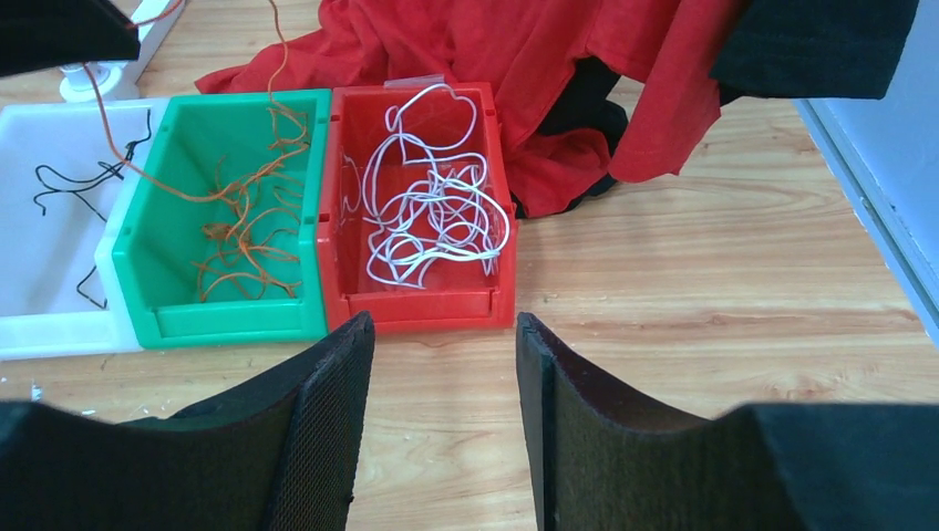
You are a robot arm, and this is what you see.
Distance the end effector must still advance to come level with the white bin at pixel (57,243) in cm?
about 17.1 centimetres
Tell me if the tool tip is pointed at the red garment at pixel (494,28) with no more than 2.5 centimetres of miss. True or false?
false
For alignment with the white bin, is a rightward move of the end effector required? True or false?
false
